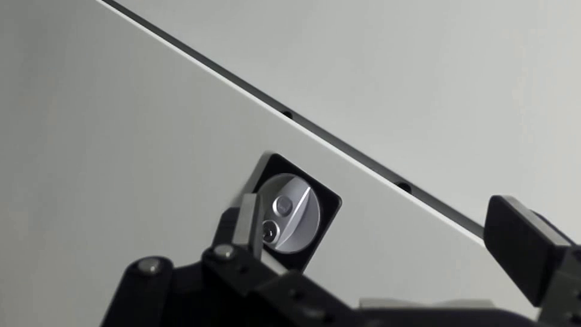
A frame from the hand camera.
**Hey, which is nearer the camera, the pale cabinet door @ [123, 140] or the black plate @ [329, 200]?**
the black plate

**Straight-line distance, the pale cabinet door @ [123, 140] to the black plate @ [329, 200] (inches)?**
11.6 in

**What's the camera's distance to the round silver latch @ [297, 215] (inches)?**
14.7 in

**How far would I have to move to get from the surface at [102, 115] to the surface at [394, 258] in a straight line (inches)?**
16.3 in

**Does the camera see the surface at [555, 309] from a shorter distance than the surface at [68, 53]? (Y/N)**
Y

